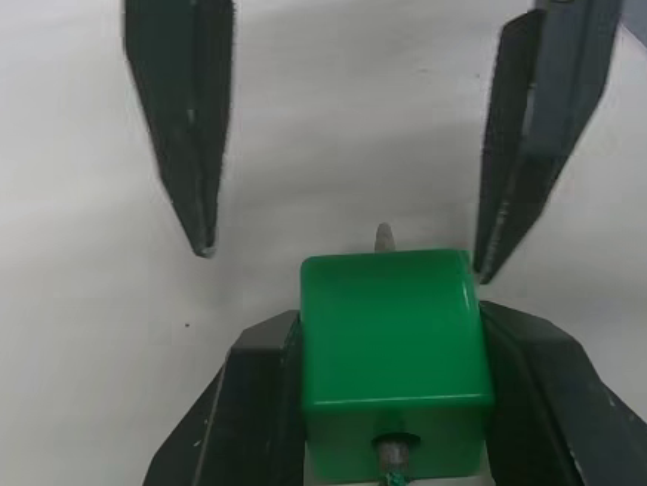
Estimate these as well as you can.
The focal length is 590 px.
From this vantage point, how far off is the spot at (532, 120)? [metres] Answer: Somewhere near 0.092 m.
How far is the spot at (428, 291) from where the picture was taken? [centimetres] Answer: Its depth is about 9.0 cm.
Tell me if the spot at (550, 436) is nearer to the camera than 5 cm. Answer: nope
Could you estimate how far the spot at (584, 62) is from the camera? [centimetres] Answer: Roughly 8.9 cm from the viewpoint.
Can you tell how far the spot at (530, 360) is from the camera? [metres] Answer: 0.071 m, roughly.
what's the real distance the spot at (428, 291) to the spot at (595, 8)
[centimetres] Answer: Just about 4.9 cm.
